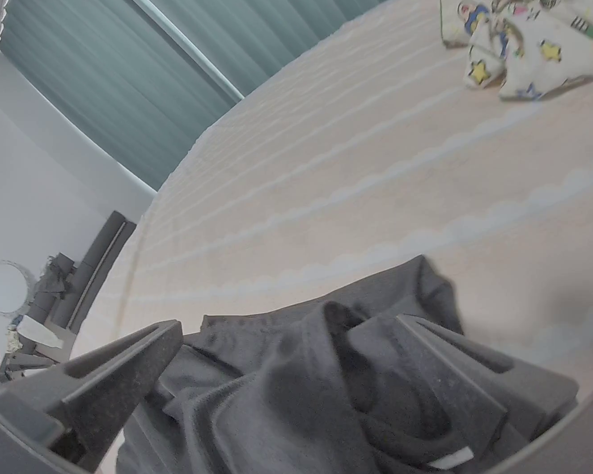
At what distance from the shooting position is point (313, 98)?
41.5cm

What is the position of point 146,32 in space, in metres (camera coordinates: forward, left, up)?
(0.985, 0.991, 1.338)

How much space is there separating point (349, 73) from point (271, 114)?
9.12 inches

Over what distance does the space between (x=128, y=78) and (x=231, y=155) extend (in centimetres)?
166.6

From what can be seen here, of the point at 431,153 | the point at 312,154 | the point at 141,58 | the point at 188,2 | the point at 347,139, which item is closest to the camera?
the point at 431,153

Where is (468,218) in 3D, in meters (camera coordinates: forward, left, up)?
(0.129, -0.110, 0.009)

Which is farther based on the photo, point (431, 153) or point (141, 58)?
point (141, 58)

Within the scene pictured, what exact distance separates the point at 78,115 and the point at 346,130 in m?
2.668

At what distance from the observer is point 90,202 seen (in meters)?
1.763

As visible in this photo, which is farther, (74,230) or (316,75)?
(74,230)

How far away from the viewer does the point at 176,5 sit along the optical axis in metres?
0.860

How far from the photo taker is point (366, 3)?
858 millimetres

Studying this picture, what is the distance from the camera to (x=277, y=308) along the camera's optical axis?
193 millimetres

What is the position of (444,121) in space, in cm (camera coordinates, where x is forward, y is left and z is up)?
(17.7, -13.9, 10.2)

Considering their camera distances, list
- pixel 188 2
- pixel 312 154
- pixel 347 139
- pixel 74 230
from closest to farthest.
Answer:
pixel 347 139 → pixel 312 154 → pixel 188 2 → pixel 74 230

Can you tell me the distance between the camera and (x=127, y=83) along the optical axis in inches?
50.74

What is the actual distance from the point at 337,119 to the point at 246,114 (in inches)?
23.32

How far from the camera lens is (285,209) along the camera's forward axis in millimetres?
263

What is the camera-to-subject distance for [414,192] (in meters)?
0.166

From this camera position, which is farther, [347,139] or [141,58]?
[141,58]

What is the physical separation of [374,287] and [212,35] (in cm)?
164.6

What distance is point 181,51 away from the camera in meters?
1.124

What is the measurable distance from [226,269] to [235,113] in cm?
91.7
